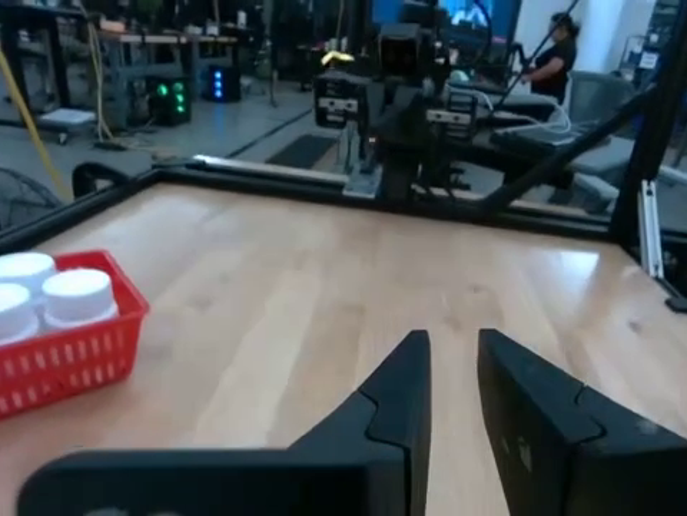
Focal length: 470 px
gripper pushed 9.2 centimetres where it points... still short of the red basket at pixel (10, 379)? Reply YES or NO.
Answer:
YES
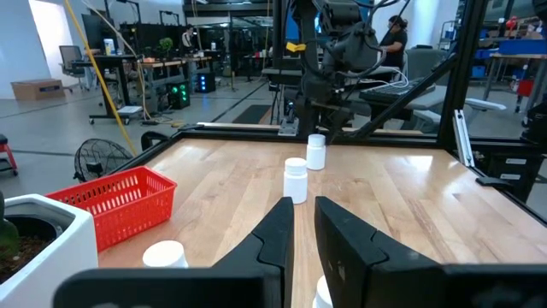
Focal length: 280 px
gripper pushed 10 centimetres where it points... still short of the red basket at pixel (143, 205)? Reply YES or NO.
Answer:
YES
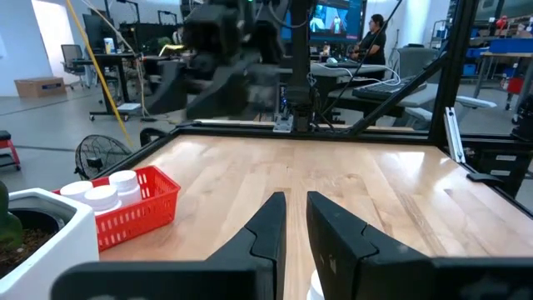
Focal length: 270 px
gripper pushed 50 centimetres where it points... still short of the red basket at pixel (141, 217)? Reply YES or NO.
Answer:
NO
